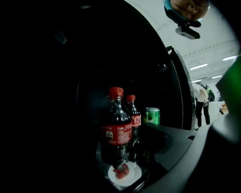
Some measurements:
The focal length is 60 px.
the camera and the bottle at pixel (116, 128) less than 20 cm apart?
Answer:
Yes
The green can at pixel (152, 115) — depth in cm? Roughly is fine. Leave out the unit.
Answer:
17
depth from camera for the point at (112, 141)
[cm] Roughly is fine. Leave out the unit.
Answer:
7
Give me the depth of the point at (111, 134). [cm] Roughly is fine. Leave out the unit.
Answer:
7
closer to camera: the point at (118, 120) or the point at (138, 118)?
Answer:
point at (118, 120)
